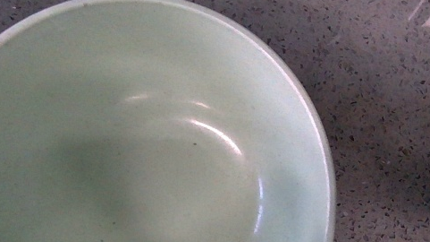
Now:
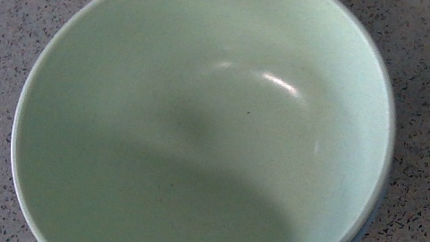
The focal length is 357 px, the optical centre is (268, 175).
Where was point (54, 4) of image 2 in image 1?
out of view
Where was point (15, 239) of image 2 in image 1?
out of view
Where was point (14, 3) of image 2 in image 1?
out of view
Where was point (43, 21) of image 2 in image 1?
out of view
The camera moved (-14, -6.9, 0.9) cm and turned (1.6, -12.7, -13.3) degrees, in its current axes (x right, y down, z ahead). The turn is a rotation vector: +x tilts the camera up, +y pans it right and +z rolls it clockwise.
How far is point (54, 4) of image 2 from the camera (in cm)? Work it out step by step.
Match in image 1: out of view, so can't triangulate
Depth ≈ 23.2 cm
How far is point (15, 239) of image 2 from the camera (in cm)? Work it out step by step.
Match in image 1: out of view, so can't triangulate
Depth ≈ 21.8 cm
